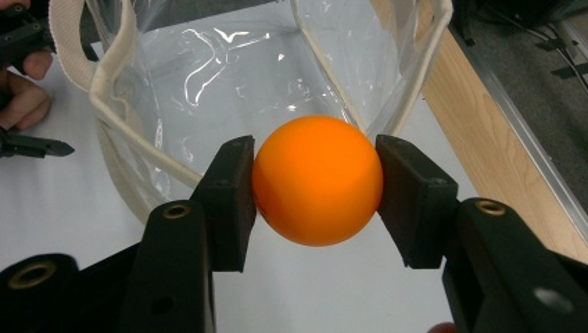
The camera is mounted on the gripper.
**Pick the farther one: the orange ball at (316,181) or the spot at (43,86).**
spot at (43,86)

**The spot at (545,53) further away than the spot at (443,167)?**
yes

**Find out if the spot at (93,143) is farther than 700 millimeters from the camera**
no

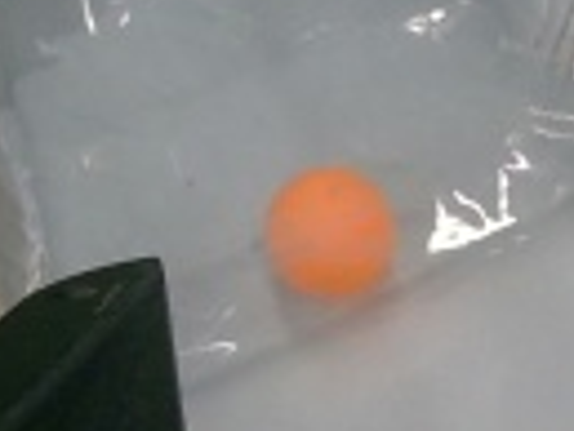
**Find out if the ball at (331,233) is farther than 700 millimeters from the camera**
no

